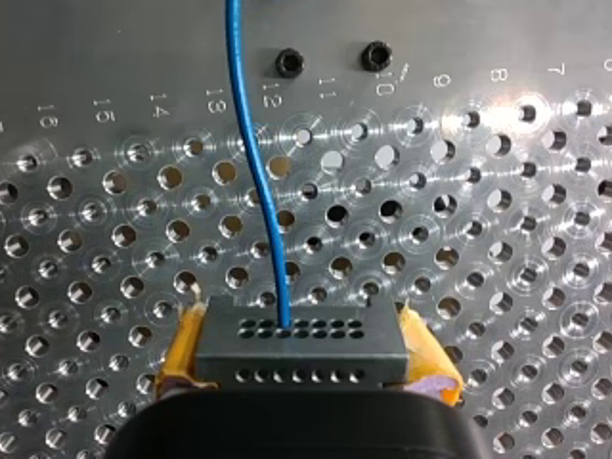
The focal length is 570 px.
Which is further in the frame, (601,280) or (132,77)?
(601,280)

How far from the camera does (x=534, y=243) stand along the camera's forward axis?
0.219 m

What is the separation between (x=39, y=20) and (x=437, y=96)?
0.140 meters

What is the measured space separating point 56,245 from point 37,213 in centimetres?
1.4

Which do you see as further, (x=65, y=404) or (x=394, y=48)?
(x=65, y=404)

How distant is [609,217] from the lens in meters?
0.218

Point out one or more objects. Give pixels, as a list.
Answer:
- connector [301, 345]

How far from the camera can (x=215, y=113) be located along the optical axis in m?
0.206

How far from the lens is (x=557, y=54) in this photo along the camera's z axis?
20.6cm

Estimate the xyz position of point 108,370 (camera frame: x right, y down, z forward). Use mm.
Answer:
(-78, 55, 224)

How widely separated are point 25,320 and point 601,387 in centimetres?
22.9

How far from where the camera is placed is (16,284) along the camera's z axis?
21.6 cm

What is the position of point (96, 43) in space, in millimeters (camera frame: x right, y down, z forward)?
(-72, -64, 200)

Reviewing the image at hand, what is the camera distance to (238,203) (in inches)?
8.37

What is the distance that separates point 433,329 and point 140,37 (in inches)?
6.00

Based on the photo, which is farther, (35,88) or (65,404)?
(65,404)

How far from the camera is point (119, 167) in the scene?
20.9 cm

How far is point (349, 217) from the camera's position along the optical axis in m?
0.215
